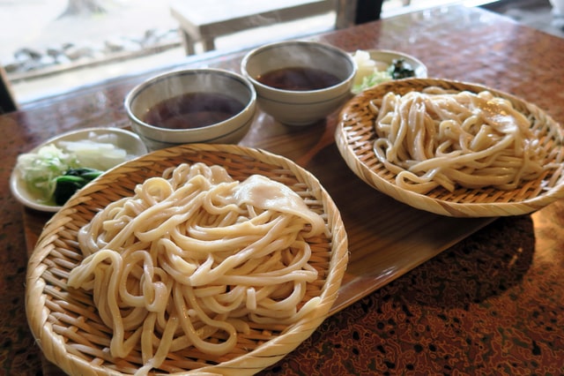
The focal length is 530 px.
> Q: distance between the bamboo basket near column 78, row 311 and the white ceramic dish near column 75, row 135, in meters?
0.22
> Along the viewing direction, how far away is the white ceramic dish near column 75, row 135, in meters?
0.52
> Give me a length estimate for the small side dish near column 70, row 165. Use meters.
0.12
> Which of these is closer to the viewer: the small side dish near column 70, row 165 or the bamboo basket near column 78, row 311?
bamboo basket
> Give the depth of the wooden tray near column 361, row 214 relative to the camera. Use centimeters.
46
